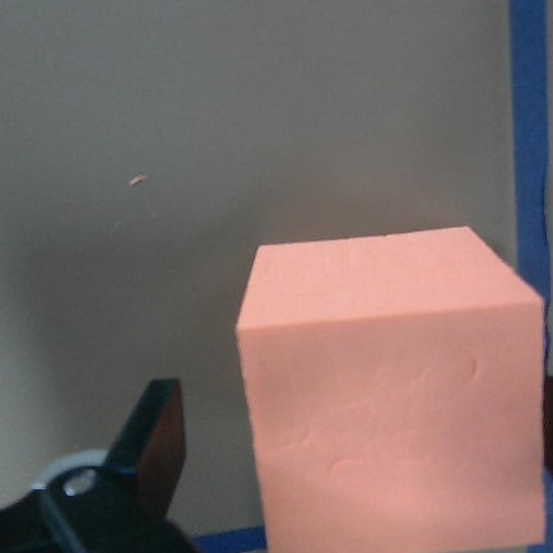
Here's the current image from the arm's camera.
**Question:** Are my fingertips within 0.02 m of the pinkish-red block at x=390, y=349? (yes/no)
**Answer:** no

